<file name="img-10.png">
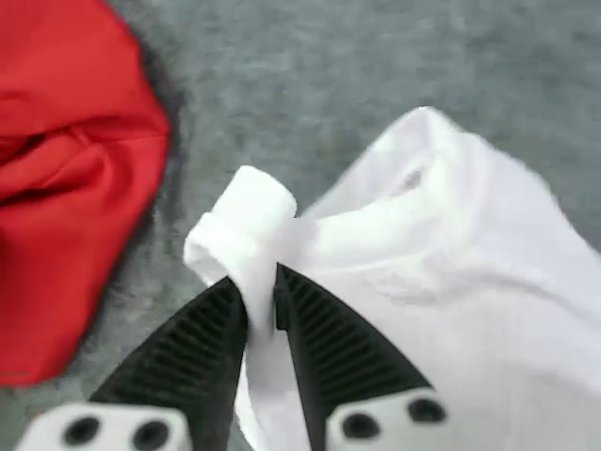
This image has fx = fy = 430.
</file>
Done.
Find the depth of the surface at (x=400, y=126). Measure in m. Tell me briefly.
It's 0.170 m away.

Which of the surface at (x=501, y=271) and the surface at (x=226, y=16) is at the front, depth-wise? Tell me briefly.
Looks like the surface at (x=501, y=271).

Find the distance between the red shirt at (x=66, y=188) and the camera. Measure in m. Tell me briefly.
0.161 m or so.

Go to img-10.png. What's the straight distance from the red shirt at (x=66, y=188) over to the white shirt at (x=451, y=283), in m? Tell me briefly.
Just about 0.146 m.

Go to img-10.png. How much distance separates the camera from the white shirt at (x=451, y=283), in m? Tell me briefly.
I'd estimate 0.150 m.

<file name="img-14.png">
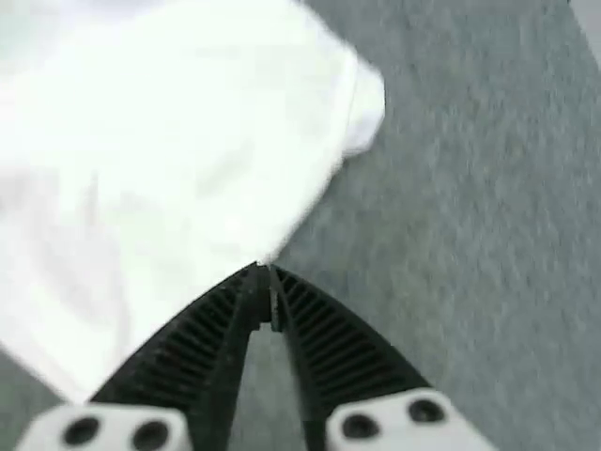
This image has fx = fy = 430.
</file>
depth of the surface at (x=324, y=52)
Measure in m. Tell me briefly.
0.249 m from the camera.

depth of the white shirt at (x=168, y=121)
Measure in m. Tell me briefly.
The white shirt at (x=168, y=121) sits about 0.212 m away.

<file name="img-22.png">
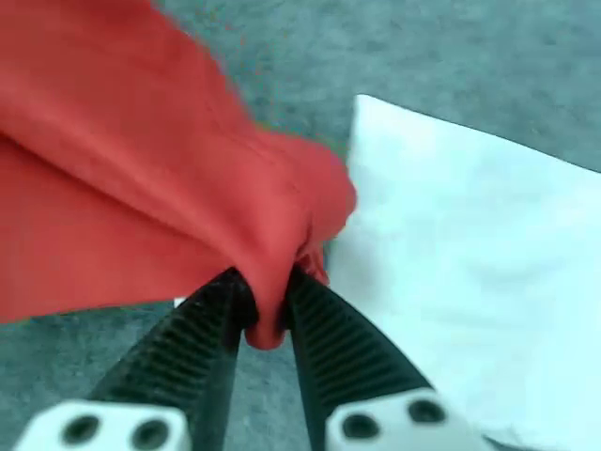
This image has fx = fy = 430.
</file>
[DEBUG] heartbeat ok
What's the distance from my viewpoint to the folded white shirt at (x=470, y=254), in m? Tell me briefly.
0.213 m from the camera.

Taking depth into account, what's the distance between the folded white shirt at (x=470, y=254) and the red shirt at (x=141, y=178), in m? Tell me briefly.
0.159 m

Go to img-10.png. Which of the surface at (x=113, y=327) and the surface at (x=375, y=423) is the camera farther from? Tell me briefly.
It would be the surface at (x=113, y=327).

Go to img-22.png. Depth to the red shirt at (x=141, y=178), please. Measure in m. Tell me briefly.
It's 0.137 m away.

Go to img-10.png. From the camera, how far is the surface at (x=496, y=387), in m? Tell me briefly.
Approximately 0.149 m.

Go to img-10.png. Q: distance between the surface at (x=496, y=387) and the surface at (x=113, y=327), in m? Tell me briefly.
Looks like 0.145 m.

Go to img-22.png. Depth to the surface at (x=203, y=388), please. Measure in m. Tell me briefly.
0.085 m.

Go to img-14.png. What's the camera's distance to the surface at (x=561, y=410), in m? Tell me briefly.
That's 0.386 m.

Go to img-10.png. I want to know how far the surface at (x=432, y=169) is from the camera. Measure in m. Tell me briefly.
It's roughly 0.154 m from the lens.

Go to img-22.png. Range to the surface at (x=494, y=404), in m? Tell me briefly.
About 0.202 m from the camera.

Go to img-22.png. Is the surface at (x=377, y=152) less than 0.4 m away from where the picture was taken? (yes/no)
Yes.

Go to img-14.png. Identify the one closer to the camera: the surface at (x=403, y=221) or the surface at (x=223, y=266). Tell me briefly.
The surface at (x=223, y=266), by the look of it.

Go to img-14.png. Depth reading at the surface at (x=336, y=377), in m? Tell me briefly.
0.088 m.

